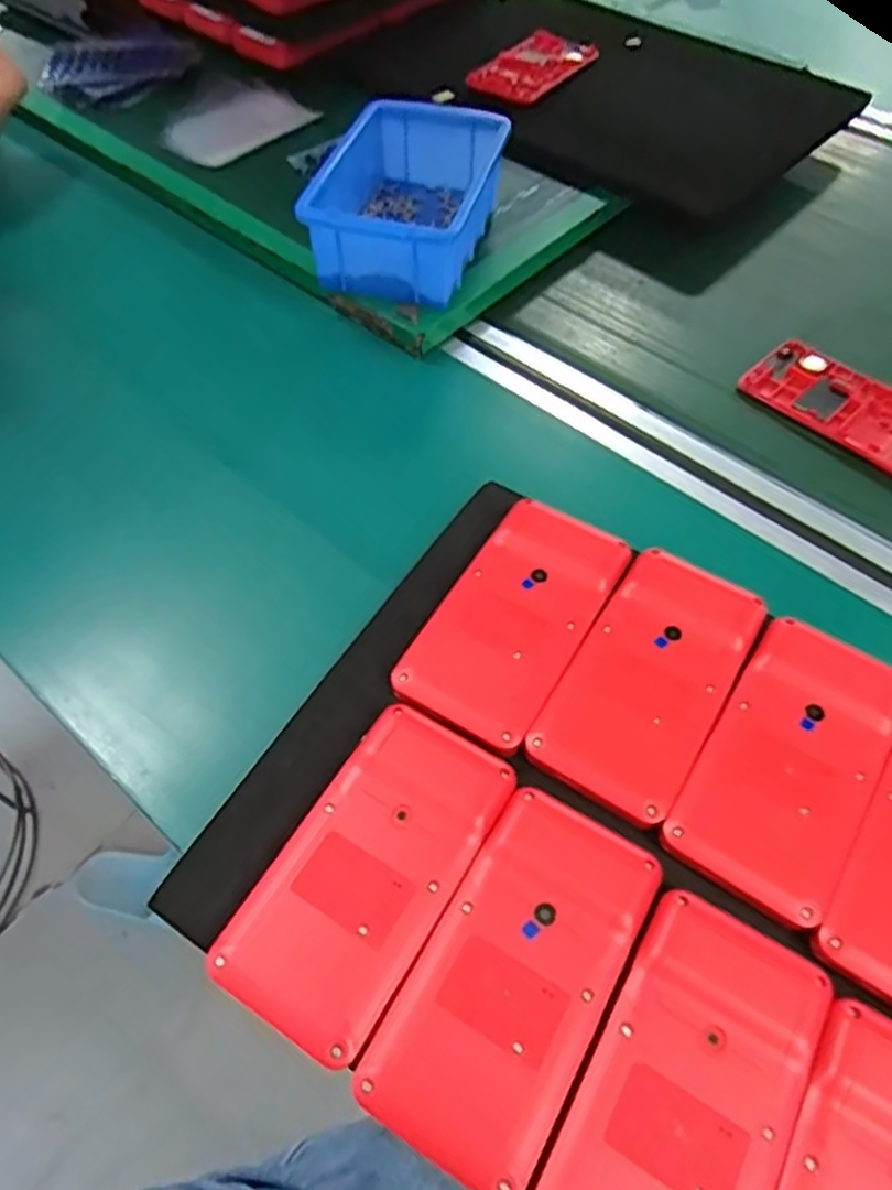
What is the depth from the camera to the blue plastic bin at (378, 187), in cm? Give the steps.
Opposite edges: (414, 101), (372, 298)
Actual size across the line of sight ≈ 12.9 cm
Size in the image = √((414 − 372)² + (298 − 101)²) = 201 px
Focal length ≈ 780 px
Distance = focal length × actual size / size in the image = 780 × 12.9 / 201 = 50.1 cm
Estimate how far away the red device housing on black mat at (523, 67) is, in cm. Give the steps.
Opposite edges: (465, 81), (598, 52)
Actual size across the line of sight ≈ 11.2 cm
Size in the image = √((598 − 465)² + (81 − 52)²) = 136 px
Distance = focal length × actual size / size in the image = 780 × 11.2 / 136 = 64.2 cm
